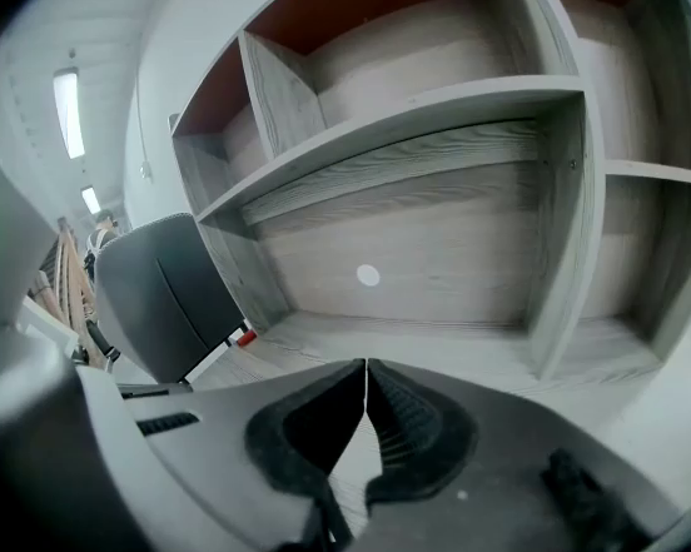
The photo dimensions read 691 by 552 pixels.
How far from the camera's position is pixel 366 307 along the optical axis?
0.427 m

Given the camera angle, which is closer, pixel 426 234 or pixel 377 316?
pixel 426 234

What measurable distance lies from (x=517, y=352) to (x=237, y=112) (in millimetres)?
734

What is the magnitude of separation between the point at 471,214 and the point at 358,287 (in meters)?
0.260

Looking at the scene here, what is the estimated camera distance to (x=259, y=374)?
0.370 metres

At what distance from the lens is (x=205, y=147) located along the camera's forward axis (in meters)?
0.361

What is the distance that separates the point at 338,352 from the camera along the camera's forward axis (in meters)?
0.371

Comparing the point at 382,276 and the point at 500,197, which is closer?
the point at 500,197

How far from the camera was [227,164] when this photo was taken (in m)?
0.415

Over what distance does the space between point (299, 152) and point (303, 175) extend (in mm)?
151

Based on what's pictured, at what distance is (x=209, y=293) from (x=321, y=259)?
0.392 metres

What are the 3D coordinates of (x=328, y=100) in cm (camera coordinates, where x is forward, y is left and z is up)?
(24.0, 3.5, 28.5)

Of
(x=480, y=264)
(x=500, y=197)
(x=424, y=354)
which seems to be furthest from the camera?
(x=424, y=354)

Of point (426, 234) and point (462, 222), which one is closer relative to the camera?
point (462, 222)

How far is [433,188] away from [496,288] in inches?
7.77

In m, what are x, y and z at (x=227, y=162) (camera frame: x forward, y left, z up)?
(0.414, 0.318, 0.294)

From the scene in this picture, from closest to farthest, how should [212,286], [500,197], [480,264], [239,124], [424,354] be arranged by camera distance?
[500,197]
[480,264]
[424,354]
[239,124]
[212,286]

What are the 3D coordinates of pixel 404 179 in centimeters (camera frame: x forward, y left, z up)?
(25.1, -8.6, 14.4)

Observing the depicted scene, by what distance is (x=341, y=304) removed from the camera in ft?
1.523

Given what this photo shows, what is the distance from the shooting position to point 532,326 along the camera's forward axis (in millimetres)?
217

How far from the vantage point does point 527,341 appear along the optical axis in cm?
22.5

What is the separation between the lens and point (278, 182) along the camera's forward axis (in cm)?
29.2

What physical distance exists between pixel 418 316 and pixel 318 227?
0.275 metres
